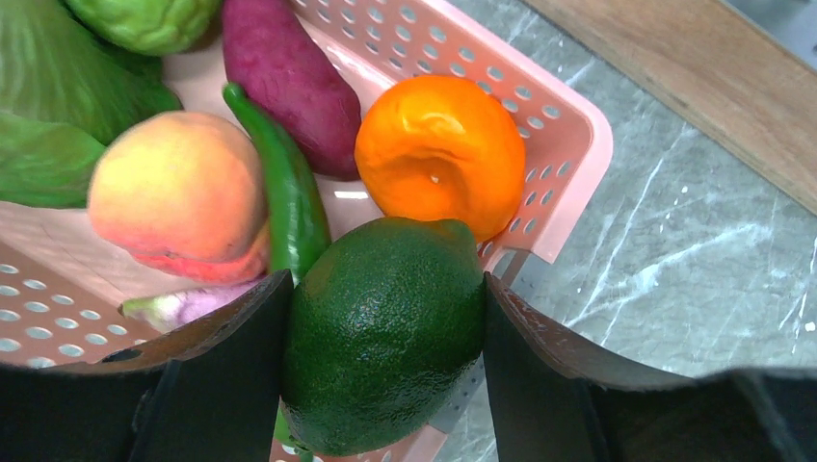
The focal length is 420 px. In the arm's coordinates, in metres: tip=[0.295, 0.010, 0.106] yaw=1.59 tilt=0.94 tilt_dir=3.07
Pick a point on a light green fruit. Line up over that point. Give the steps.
Light green fruit: pixel (154, 28)
Spot straight below the gripper: (390, 282)
Offset right in the image: about -0.102 m
Offset up in the image: about 0.107 m
Image right, in the arm's axes = (cos(yaw), sin(yaw)) = (cos(1.59), sin(1.59)) = (-0.019, 1.000)
Image up, in the arm's axes = (-sin(yaw), cos(yaw)) = (-1.000, -0.019)
Move = offset right * image right + offset up * image up = -0.102 * (-0.019, 1.000) + 0.107 * (-1.000, -0.019) = (-0.105, -0.104) m
Goal = tip + move = (0.295, 0.010) + (-0.105, -0.104) = (0.190, -0.094) m
Length of the move = sqrt((-0.105)^2 + (-0.104)^2) = 0.148 m
Lined up to begin with (within 0.02 m)? 0.148 >= 0.02, so no
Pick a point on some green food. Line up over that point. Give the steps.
Green food: pixel (386, 329)
Spot straight below the gripper: (390, 282)
Offset right in the image: about -0.004 m
Offset up in the image: about -0.009 m
Image right, in the arm's axes = (cos(yaw), sin(yaw)) = (cos(1.59), sin(1.59)) = (-0.019, 1.000)
Image up, in the arm's axes = (-sin(yaw), cos(yaw)) = (-1.000, -0.019)
Move = offset right * image right + offset up * image up = -0.004 * (-0.019, 1.000) + (-0.009) * (-1.000, -0.019) = (0.009, -0.004) m
Goal = tip + move = (0.295, 0.010) + (0.009, -0.004) = (0.304, 0.006) m
Length of the move = sqrt(0.009^2 + (-0.004)^2) = 0.010 m
Lined up to begin with (within 0.02 m)? 0.010 < 0.02, so yes
